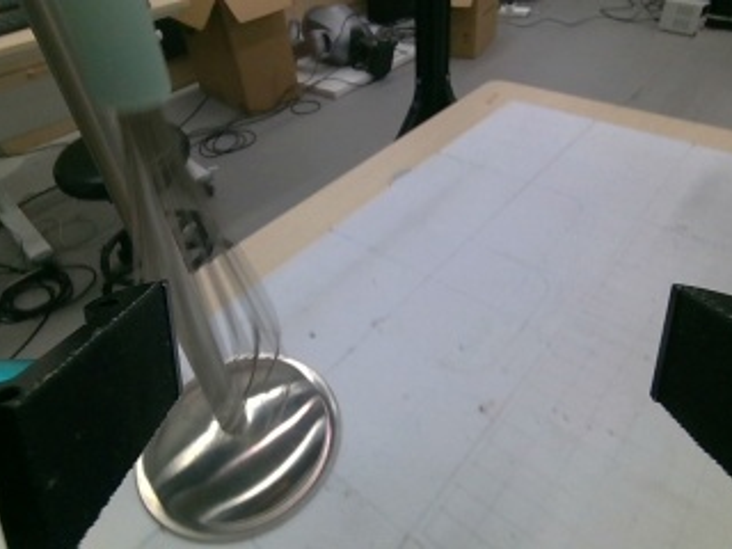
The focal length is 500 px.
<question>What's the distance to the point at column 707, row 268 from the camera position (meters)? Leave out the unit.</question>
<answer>0.46</answer>
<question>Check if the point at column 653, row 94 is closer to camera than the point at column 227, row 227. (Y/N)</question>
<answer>N</answer>
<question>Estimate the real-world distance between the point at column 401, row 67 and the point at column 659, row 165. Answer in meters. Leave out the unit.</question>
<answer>2.27</answer>
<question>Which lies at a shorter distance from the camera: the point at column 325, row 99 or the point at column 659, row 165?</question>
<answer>point at column 659, row 165</answer>
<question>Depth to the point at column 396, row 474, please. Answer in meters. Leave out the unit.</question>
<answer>0.33</answer>
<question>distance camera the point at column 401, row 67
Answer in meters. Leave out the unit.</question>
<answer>2.64</answer>
